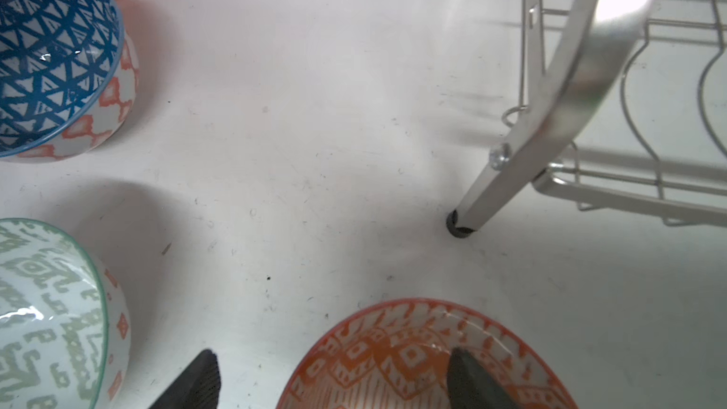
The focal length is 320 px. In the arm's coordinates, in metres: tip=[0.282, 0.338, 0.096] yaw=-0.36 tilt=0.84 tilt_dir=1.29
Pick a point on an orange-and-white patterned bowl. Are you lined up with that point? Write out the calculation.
Orange-and-white patterned bowl: pixel (374, 399)
Spot straight below the gripper: (339, 350)
Offset right in the image ≈ 0.014 m
Offset up in the image ≈ -0.024 m
Image right, in the arm's axes = (cos(yaw), sin(yaw)) = (cos(-0.36), sin(-0.36)) = (0.936, -0.352)
Image up, in the arm's axes = (-sin(yaw), cos(yaw)) = (0.352, 0.936)
Move = offset right × image right + offset up × image up = 0.014 × (0.936, -0.352) + (-0.024) × (0.352, 0.936) = (0.005, -0.027) m
Target = tip + move = (0.282, 0.338) + (0.005, -0.027) = (0.287, 0.311) m
Distance to move = √(0.005² + (-0.027)²) = 0.027 m
Lined up (within 0.02 m)? 0.027 ≥ 0.02, so no
